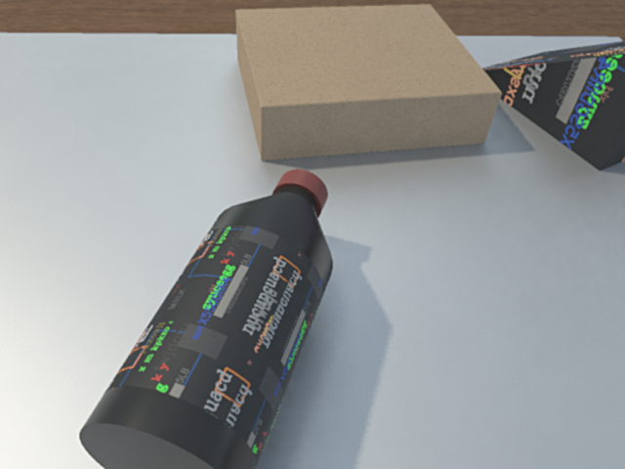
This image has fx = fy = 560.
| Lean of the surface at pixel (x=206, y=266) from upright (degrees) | 64 |
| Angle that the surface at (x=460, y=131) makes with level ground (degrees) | 90 |
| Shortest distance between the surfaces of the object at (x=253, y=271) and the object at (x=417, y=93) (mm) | 64 |
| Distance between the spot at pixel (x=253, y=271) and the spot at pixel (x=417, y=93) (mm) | 212 |
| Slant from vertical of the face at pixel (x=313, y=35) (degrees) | 90 |
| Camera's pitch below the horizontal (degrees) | 45 |
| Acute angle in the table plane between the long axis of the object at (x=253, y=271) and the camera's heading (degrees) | 14 |
